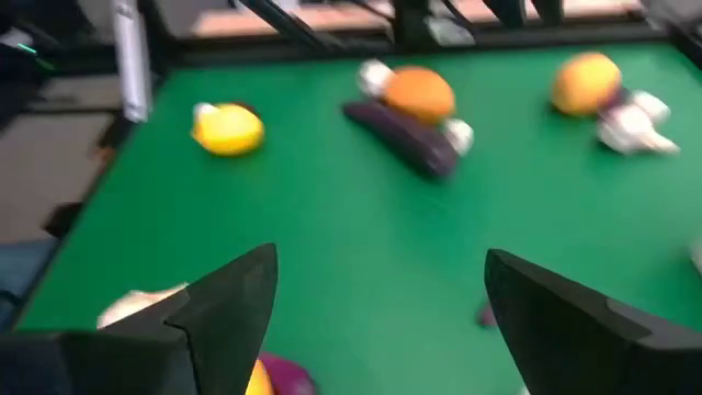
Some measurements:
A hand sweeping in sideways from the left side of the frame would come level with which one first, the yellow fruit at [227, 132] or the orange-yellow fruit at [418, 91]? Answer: The yellow fruit
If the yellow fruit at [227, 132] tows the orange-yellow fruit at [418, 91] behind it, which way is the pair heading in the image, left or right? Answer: Left
